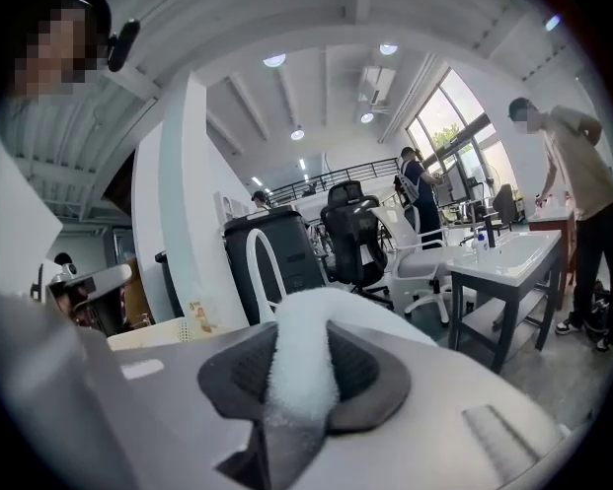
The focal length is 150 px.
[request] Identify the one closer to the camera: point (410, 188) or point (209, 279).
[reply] Point (209, 279)
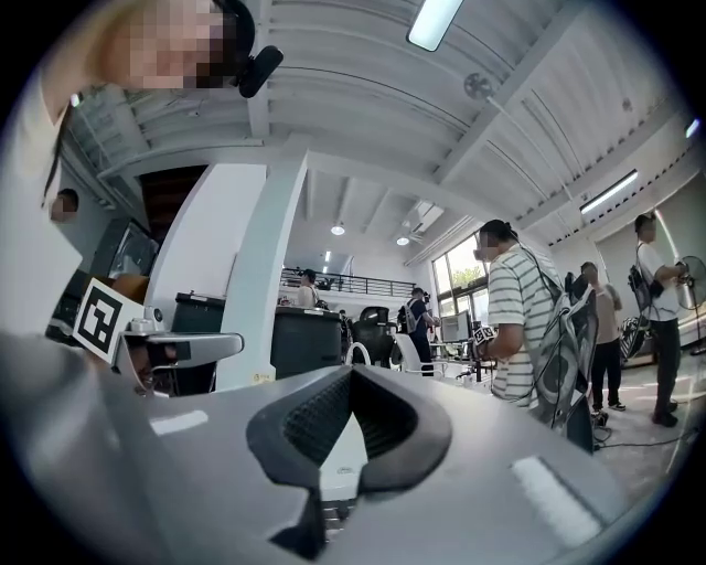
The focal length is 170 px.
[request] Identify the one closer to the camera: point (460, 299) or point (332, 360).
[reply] Point (332, 360)
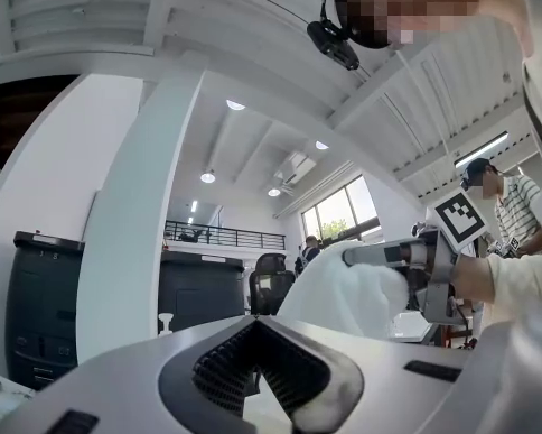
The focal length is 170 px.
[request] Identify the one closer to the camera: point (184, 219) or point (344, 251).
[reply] Point (344, 251)
